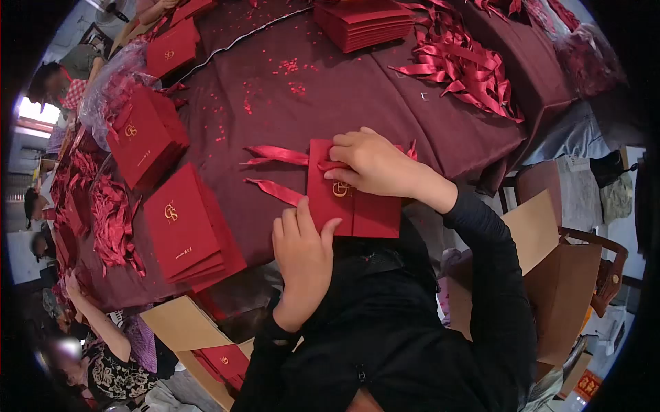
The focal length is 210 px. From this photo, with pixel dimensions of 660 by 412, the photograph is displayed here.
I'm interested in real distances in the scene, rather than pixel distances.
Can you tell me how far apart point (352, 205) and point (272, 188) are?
0.121 m

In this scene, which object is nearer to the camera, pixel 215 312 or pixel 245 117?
pixel 245 117

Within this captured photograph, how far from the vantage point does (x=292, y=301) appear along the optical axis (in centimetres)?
26.2

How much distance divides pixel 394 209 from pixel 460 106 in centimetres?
23.1

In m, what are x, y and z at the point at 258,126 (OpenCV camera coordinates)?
(-0.115, -0.130, 0.313)

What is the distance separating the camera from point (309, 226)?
257 millimetres

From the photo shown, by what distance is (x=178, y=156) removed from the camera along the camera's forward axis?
0.302 metres

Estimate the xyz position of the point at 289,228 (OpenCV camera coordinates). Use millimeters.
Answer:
(-50, 28, 261)

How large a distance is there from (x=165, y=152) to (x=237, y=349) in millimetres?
497

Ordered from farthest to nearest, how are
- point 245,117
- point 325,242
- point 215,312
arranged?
1. point 215,312
2. point 245,117
3. point 325,242

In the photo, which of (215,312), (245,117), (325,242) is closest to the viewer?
(325,242)

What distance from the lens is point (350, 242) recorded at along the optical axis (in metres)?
0.394

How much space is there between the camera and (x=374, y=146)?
0.248m

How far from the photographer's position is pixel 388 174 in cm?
23.6

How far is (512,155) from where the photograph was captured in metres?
0.372

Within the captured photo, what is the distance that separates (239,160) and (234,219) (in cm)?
9.6

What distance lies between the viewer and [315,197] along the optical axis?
0.990ft

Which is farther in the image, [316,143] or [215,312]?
[215,312]

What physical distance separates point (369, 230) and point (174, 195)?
0.303 meters

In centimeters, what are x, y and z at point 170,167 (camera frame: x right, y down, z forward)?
(-28.4, -7.0, 29.3)

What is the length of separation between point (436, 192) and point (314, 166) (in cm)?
17.0

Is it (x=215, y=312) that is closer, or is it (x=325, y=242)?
(x=325, y=242)

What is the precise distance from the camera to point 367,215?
305 mm
